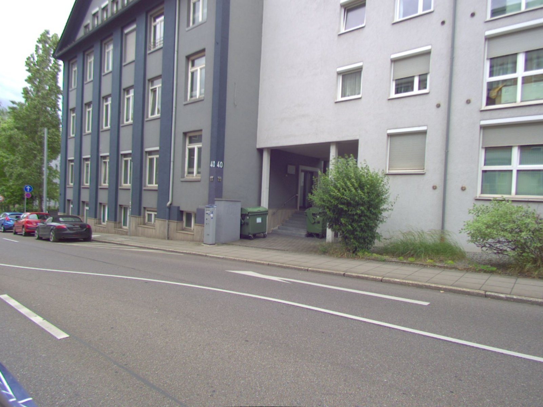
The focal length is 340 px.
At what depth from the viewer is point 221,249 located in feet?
43.2

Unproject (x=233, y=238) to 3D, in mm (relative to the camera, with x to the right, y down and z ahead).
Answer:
(-1695, 1501, 15020)

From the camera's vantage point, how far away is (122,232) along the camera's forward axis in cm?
2027

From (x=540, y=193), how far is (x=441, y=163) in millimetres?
2785

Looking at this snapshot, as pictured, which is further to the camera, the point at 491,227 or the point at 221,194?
the point at 221,194

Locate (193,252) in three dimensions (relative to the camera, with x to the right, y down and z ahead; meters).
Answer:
(-2.95, 1.80, 12.81)

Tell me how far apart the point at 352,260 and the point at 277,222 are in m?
8.42

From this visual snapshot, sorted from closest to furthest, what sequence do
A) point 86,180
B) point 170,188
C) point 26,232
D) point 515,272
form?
point 515,272, point 170,188, point 26,232, point 86,180

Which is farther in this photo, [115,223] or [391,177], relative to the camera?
[115,223]

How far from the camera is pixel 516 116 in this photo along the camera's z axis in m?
10.2

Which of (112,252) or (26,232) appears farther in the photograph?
(26,232)

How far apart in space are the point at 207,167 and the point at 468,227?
10676 mm

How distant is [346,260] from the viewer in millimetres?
10145

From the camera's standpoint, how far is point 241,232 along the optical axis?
15571 mm

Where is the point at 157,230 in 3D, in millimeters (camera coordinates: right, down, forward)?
(-6038, 1387, 17820)

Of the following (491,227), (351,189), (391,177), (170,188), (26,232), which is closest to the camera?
(491,227)

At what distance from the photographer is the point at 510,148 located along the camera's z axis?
10.6m

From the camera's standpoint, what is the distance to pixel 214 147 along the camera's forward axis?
591 inches

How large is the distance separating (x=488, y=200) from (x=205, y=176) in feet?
36.3

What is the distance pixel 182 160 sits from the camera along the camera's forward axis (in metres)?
16.9

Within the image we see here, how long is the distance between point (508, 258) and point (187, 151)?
1376 centimetres

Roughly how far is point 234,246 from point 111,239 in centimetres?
819

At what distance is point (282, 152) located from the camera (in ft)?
61.4
